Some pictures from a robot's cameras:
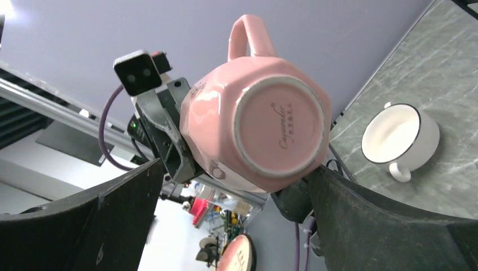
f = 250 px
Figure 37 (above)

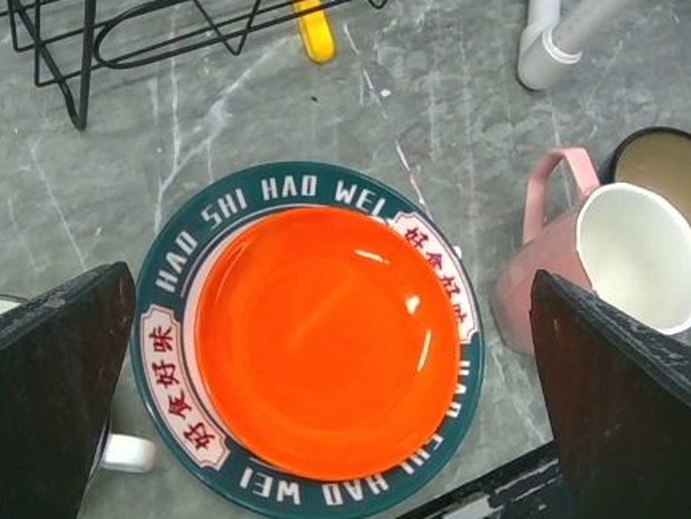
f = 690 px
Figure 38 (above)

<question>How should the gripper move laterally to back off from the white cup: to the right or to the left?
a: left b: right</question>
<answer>b: right</answer>
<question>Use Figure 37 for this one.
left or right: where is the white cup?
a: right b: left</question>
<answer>a: right</answer>
